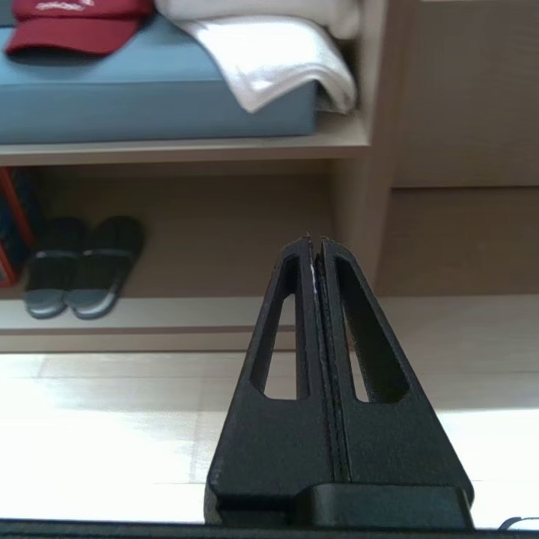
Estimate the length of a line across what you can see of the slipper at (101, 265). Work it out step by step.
Real size ≈ 10.4 cm
Edge pixels: (82, 256), (127, 278)
Apparent size = √((127 - 82)² + (278 - 256)²) = 50 px
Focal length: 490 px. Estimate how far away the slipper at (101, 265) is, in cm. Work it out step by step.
Depth = focal length × real size / apparent size = 490 × 10.4 / 50 = 101.9 cm
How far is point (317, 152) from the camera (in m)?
0.641
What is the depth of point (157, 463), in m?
0.775
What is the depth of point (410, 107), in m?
1.135
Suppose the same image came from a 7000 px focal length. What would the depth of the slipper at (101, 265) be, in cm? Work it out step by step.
Depth = focal length × real size / apparent size = 7000 × 10.4 / 50 = 1456.0 cm
